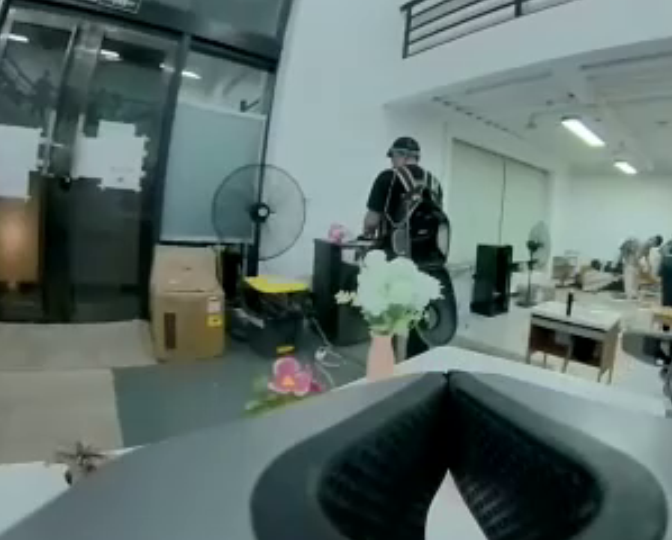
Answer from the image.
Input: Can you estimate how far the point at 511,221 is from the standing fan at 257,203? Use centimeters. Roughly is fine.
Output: About 491 centimeters, straight-line.
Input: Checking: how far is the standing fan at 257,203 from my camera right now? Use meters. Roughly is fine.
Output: I'd say 3.03 meters.
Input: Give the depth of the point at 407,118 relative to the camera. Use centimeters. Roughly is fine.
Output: Its depth is about 406 centimeters.
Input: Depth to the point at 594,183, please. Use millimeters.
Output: The camera is 5582 millimeters from the point at 594,183.
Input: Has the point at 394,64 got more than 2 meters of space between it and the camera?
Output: Yes.
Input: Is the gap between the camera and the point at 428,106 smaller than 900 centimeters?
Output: Yes.
